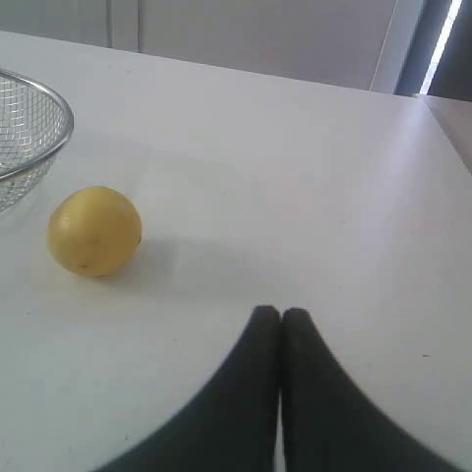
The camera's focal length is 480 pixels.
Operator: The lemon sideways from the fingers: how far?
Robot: 12 centimeters to the left
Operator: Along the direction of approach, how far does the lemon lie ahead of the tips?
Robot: 19 centimeters
